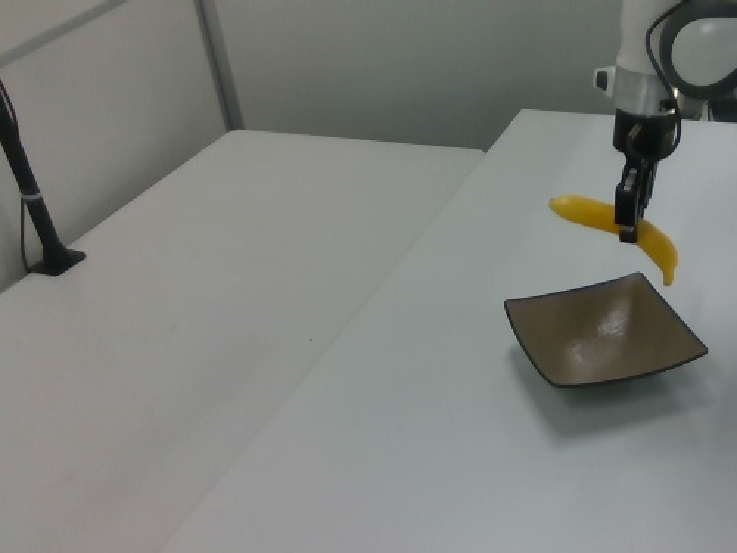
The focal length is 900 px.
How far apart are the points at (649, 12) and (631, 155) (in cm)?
17.2
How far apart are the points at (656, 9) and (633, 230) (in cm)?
28.1
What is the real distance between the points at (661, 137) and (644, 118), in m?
0.05
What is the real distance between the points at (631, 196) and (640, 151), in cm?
5.6
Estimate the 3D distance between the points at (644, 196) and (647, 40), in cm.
19.9
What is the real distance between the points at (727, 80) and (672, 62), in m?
0.06
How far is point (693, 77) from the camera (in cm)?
93.8
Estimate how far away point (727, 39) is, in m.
0.91
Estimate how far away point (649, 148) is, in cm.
110.2
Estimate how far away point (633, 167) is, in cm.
112.1
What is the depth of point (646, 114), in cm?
108.5
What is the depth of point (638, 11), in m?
1.02
